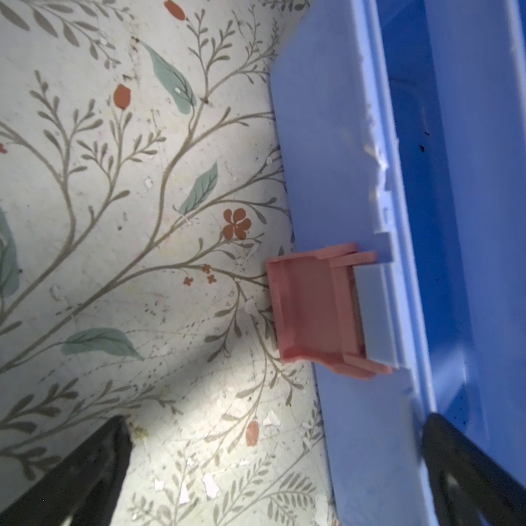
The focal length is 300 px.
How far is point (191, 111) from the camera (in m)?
0.137
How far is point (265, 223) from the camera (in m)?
0.152
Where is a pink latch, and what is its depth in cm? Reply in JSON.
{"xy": [300, 324], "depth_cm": 13.1}
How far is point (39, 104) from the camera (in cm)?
10.9
